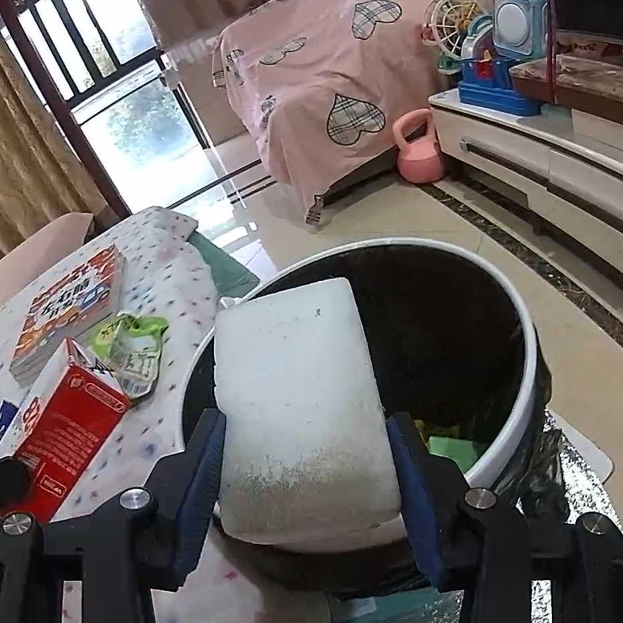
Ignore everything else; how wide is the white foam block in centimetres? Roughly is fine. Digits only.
4
